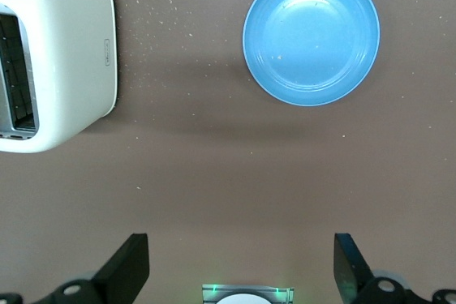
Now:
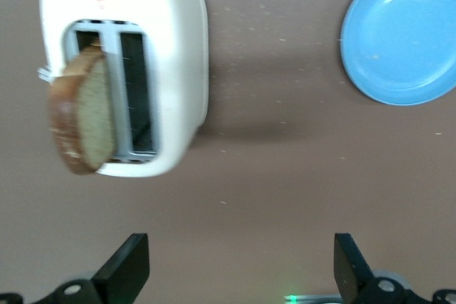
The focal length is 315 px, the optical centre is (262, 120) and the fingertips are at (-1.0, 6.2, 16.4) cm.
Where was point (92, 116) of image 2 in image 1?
out of view
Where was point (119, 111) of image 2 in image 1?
out of view
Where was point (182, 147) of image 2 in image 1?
[64, 127]
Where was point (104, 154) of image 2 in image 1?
out of view
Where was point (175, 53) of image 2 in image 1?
[48, 38]
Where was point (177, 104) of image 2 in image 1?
[53, 85]
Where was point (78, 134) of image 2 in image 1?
out of view
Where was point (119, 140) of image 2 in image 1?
[2, 116]
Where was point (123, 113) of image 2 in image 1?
[4, 91]
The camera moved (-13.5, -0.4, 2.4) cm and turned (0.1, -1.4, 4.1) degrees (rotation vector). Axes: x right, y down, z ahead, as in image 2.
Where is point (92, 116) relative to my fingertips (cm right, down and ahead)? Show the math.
Same point in image 1: out of view, so can't triangulate
Depth ≈ 27.8 cm
Right of the camera = (x − centre x) × depth / focal length = (92 − 262) × 27.8 / 315 = -15.0 cm
Down from the camera = (y − centre y) × depth / focal length = (116 − 120) × 27.8 / 315 = -0.4 cm
From the fingertips = (right, down, depth) − fingertips = (-15.0, -0.4, 27.8) − (-1.0, 6.2, 16.4) = (-14.0, -6.6, 11.4) cm
Between the fingers? no
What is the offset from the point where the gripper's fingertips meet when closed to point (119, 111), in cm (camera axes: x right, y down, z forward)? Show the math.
Same point in image 1: out of view, so can't triangulate
Depth ≈ 32.3 cm
Right of the camera = (x − centre x) × depth / focal length = (119 − 262) × 32.3 / 315 = -14.7 cm
Down from the camera = (y − centre y) × depth / focal length = (111 − 120) × 32.3 / 315 = -0.9 cm
From the fingertips = (right, down, depth) − fingertips = (-14.7, -0.9, 32.3) − (-1.0, 6.2, 16.4) = (-13.7, -7.1, 15.9) cm
Between the fingers? no
